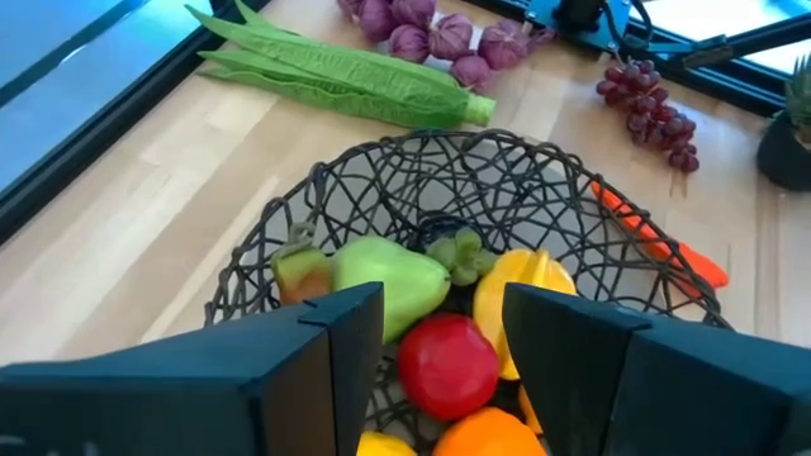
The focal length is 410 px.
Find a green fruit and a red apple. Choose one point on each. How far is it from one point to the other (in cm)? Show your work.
Green fruit: pixel (373, 260), depth ≈ 27.7 cm
Red apple: pixel (446, 354), depth ≈ 26.3 cm
Gap across the image ≈ 7.6 cm
Depth gap = 27.7 - 26.3 = 1.4 cm
Total distance = √(gap across the image² + depth gap²) = √(7.6² + 1.4²) = 7.7 cm
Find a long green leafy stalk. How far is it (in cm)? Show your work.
Pixel: (359, 82)
Edge pixels: (230, 40), (491, 113)
Span in pixels = √((491 - 230)² + (113 - 40)²) = 271 px
Physical span ≈ 28.1 cm
Distance from the camera = focal length · physical span / span in pixels = 410 · 28.1 / 271 = 42.5 cm
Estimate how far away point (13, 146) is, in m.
1.276
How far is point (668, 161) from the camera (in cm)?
46.7
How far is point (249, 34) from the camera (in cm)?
42.0
